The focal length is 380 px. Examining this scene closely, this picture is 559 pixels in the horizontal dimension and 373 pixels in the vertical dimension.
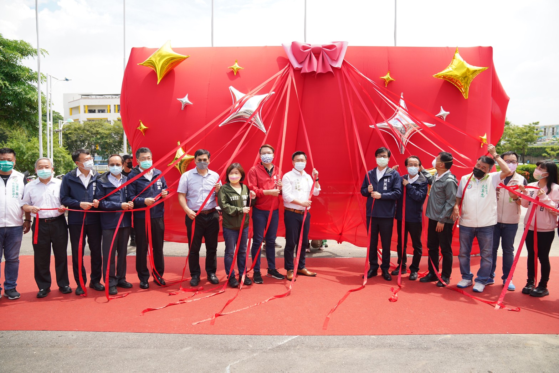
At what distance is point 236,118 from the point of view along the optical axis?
5355mm

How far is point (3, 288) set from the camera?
176 inches

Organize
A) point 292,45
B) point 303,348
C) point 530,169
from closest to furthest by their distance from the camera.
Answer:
1. point 303,348
2. point 292,45
3. point 530,169

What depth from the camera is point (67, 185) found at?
4.28m

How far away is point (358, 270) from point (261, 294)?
5.71 ft

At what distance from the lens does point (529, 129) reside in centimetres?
3122

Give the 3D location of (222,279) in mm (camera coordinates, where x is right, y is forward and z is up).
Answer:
(-750, 4973, -1213)

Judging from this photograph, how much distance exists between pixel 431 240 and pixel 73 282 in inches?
179

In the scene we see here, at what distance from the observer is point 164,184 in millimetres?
4742

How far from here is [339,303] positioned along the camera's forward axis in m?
3.99

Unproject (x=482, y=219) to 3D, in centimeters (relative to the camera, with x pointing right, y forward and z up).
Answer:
(236, 441, -38)

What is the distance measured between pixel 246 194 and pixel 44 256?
2351 mm

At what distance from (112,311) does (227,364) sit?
1.65 m

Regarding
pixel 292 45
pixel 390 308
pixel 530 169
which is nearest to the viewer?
pixel 390 308

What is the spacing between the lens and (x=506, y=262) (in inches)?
183

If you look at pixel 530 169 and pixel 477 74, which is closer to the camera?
pixel 477 74

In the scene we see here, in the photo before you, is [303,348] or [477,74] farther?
[477,74]

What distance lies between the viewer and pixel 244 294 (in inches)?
169

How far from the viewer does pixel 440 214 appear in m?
4.58

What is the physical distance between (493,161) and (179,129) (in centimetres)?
413

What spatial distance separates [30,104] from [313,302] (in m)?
14.9

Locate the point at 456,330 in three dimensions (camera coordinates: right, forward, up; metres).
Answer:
(1.59, 3.40, -1.29)

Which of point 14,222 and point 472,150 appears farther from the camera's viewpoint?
point 472,150
